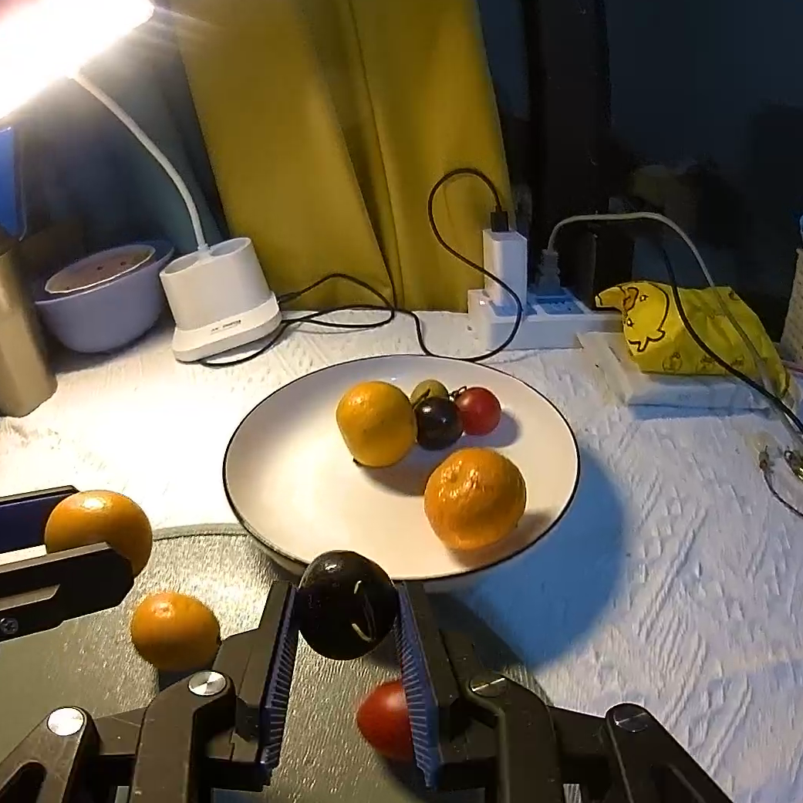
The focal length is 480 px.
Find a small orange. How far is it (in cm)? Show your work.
Position in the image: (477, 492)
Opposite edges: (434, 531), (514, 465)
Size in pixels = √((514 - 434)² + (531 - 465)²) = 104 px
Physical size ≈ 4.3 cm
Distance = focal length × physical size / size in pixels = 480 × 4.3 / 104 = 19.8 cm
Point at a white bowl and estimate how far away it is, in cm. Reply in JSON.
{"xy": [293, 482], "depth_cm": 25.4}
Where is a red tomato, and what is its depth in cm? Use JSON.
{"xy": [382, 719], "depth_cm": 13.7}
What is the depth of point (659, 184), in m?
0.33
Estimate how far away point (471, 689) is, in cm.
7.6
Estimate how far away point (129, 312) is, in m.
0.40
